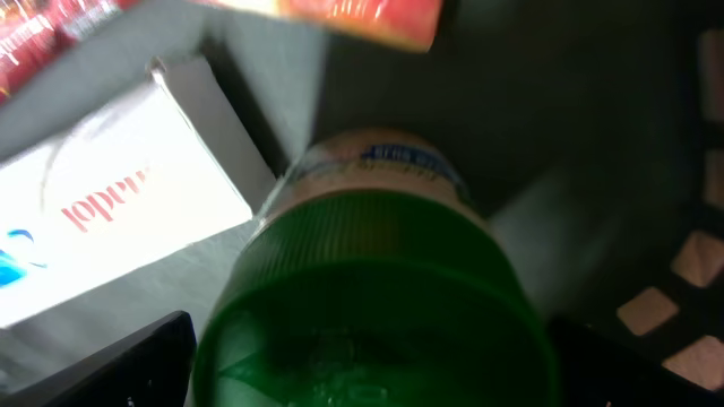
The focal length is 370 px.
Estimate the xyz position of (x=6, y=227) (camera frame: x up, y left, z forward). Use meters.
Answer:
(-0.008, 0.116, 0.118)

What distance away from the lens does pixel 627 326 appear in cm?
13.4

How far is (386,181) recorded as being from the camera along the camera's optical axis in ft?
0.268

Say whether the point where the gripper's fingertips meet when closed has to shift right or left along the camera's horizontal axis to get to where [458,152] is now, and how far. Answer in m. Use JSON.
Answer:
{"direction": "right", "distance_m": 0.034}

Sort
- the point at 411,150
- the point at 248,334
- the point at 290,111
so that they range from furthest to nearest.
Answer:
the point at 290,111
the point at 411,150
the point at 248,334

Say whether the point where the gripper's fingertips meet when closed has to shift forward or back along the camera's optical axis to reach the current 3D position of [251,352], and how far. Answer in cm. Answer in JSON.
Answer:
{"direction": "back", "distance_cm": 3.2}

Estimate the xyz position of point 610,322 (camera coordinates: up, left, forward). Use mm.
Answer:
(-46, -94, 140)

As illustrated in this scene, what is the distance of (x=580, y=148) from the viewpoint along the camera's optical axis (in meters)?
0.127

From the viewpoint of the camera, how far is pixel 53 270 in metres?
0.126

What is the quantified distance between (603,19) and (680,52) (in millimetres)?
26

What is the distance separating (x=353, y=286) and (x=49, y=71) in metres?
0.134

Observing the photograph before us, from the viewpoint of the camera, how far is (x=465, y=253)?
65 mm

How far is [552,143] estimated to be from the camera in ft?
0.417

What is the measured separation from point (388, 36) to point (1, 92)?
0.412ft

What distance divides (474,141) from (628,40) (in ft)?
0.179

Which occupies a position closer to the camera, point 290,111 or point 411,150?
point 411,150

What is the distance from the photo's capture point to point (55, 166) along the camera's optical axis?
109 millimetres

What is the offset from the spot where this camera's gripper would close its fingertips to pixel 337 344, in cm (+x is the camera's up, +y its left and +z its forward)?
(1.0, 0.4, -3.3)

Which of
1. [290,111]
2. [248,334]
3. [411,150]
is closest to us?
[248,334]

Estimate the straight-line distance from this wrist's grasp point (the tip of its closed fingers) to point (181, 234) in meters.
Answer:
0.068

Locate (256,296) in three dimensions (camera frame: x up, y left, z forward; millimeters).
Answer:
(-15, 18, 60)

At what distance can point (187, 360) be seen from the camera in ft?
0.322

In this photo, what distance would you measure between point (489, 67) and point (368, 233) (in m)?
0.083

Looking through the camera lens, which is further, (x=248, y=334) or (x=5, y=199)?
(x=5, y=199)

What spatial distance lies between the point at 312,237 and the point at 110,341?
164mm

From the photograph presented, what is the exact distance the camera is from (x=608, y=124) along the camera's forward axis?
123 millimetres

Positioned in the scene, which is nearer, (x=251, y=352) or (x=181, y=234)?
(x=251, y=352)
